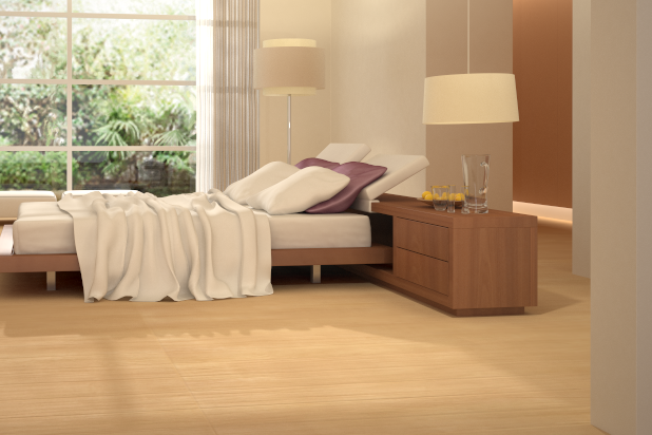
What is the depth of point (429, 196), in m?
5.695
